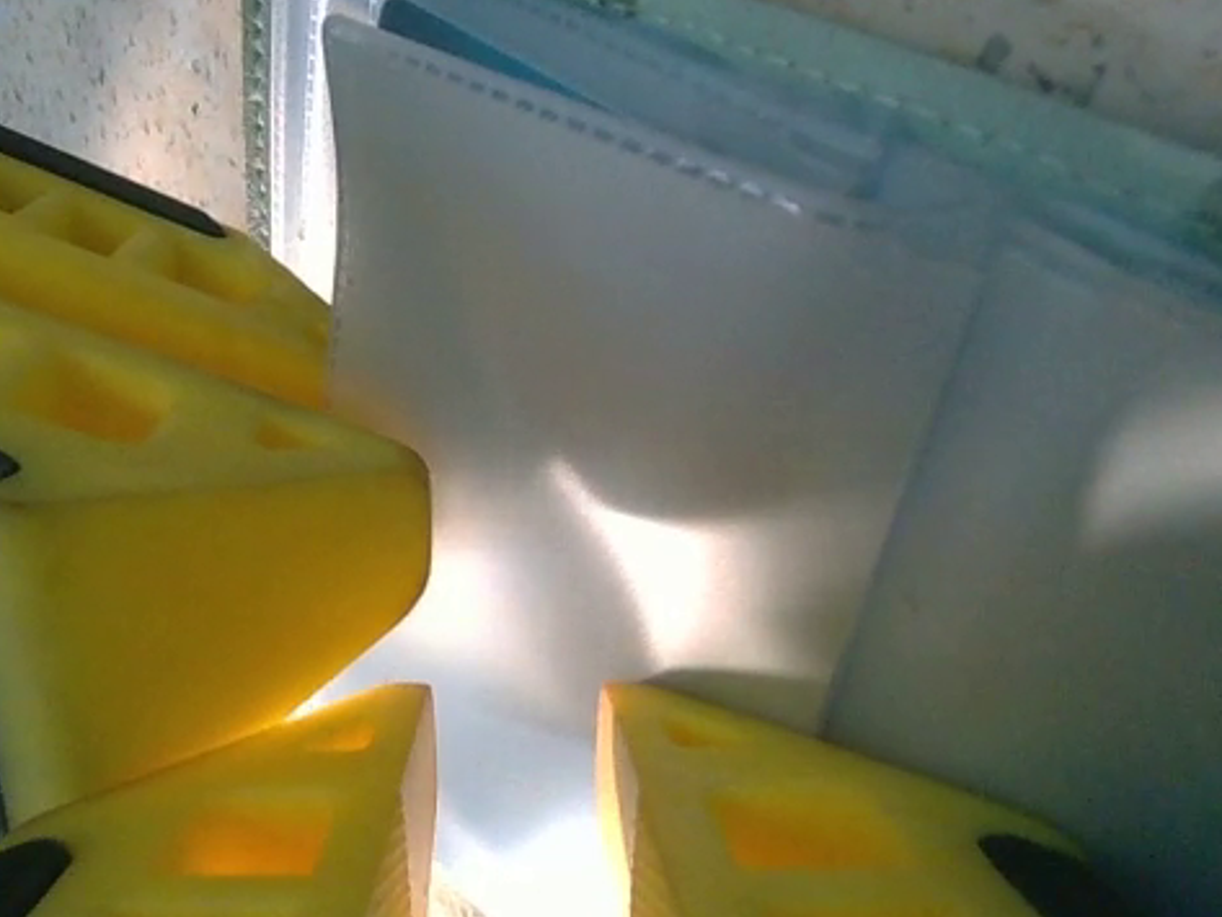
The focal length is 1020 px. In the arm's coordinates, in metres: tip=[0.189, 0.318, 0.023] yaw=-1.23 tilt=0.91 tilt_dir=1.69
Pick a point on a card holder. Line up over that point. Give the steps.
Card holder: pixel (1086, 639)
Going straight down, the gripper lands at: (564, 710)
Offset right in the picture ≈ 0.041 m
Offset up in the picture ≈ 0.026 m
Picture right, in the arm's axes = (cos(yaw), sin(yaw)) = (cos(-1.23), sin(-1.23)) = (0.334, -0.942)
Picture up, in the arm's axes = (-sin(yaw), cos(yaw)) = (0.942, 0.334)
Move = offset right × picture right + offset up × picture up = 0.041 × (0.334, -0.942) + 0.026 × (0.942, 0.334) = (0.038, -0.030) m
Goal = tip + move = (0.189, 0.318) + (0.038, -0.030) = (0.227, 0.288) m
Length of the move = √(0.038² + (-0.030)²) = 0.048 m
Lined up to begin with (within 0.02 m)? 0.048 ≥ 0.02, so no
